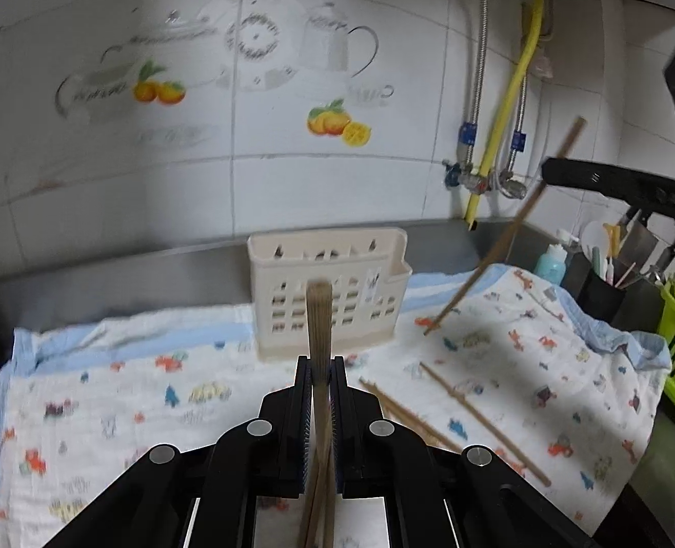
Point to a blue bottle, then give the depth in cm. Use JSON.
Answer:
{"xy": [552, 262], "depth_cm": 55.0}

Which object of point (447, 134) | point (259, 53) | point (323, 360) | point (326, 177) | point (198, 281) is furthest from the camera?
point (447, 134)

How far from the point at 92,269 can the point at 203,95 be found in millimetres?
261

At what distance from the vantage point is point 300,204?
0.450 m

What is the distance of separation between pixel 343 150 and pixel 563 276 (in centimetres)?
53.1

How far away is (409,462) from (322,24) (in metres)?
0.460

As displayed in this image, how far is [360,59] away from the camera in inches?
14.60

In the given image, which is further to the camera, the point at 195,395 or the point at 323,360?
the point at 195,395

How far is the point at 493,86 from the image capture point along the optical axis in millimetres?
476

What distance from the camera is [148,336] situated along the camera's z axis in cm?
36.5

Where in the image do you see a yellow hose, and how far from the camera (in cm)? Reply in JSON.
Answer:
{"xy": [509, 108], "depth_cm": 45.1}

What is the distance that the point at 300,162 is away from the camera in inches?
16.42

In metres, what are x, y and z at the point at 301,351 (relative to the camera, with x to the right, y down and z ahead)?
(-0.044, 0.096, 0.382)

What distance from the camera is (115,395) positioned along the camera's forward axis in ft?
0.930

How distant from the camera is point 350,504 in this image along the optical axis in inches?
9.04

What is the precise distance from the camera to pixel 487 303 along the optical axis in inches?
21.53

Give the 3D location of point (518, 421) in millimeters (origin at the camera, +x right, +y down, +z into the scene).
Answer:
(230, 180, 317)

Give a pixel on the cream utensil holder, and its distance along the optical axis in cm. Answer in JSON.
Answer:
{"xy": [378, 293], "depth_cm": 37.9}

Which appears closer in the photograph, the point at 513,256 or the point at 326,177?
the point at 326,177

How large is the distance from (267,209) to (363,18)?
31.8 centimetres
